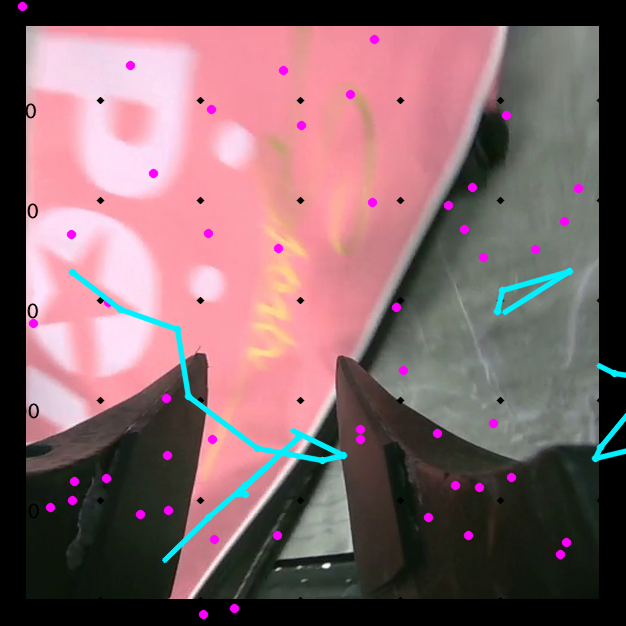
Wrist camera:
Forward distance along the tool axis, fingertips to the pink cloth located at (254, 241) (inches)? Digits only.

3.4

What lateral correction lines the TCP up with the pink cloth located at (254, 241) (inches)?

left: 0.4

